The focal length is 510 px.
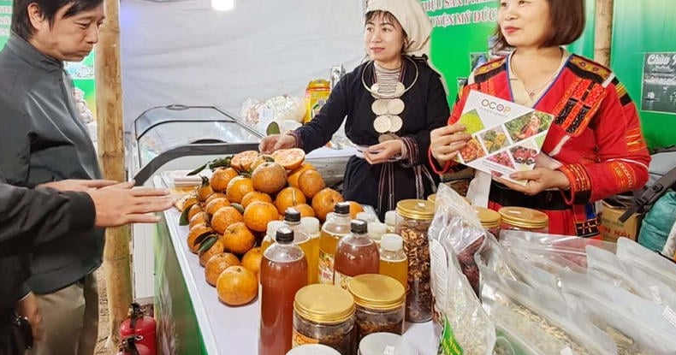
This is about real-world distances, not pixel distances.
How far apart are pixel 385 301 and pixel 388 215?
17.9 inches

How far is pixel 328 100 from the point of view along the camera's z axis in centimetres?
235

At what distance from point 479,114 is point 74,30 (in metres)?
1.37

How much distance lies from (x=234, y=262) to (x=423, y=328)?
521 mm

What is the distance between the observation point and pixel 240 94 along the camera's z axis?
6025mm

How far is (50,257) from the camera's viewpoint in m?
1.69

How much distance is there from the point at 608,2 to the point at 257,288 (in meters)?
2.88

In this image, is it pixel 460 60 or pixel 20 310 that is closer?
pixel 20 310

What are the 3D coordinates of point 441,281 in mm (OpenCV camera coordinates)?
(170, 174, 872)

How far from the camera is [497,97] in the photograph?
1.54 meters

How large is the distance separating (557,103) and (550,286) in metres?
0.95

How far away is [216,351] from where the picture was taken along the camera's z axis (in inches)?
41.0

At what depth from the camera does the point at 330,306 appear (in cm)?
79

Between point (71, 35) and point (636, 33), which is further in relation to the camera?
point (636, 33)

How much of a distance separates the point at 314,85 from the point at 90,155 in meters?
3.20

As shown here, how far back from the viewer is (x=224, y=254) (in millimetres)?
1350

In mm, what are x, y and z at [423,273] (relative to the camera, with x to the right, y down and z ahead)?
(182, 207, 1116)

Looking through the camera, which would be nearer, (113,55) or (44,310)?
(44,310)

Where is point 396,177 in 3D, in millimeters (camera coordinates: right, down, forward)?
(240, 0, 2161)

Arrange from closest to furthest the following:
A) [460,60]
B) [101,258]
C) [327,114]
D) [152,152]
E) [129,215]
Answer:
[129,215]
[101,258]
[327,114]
[152,152]
[460,60]

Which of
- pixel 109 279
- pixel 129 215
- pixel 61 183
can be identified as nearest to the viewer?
pixel 129 215

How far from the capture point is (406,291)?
1105mm

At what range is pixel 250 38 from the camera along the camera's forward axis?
5958 mm
